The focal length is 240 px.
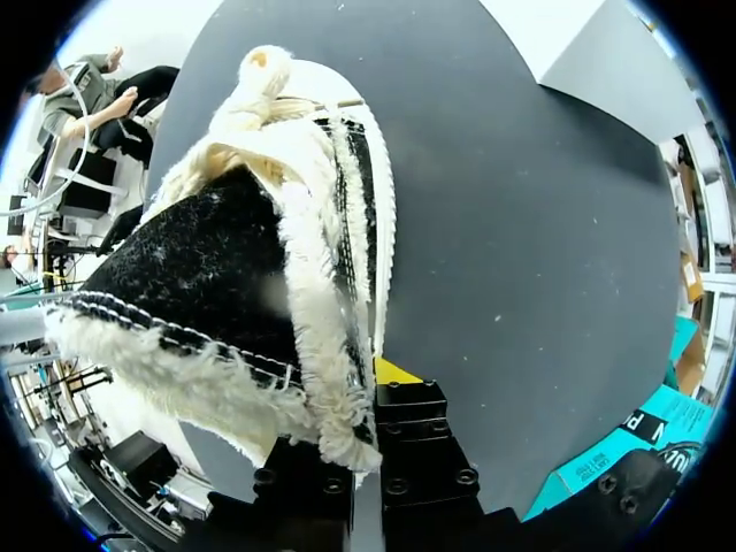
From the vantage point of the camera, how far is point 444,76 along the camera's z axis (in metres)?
0.133

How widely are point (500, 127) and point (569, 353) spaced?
17.9 centimetres

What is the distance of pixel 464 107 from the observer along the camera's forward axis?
0.133 m

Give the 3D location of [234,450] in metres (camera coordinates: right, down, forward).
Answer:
(-0.122, 0.160, 0.151)

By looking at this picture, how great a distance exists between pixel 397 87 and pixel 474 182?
0.087 m

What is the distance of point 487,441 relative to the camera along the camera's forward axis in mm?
139

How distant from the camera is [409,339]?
0.140 metres

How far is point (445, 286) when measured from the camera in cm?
13.8

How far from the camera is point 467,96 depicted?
0.133 m

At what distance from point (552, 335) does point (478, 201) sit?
0.110 meters

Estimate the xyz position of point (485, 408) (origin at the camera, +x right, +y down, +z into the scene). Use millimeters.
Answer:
(83, 97, 139)

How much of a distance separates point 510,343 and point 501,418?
6.3 centimetres

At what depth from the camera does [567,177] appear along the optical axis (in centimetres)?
13.0

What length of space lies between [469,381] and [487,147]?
0.156m

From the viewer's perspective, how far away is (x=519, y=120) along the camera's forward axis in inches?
5.16

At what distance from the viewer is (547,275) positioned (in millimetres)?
134

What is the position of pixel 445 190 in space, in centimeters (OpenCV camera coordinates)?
(4.6, -5.0, 13.6)

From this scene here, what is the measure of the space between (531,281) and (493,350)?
0.052m
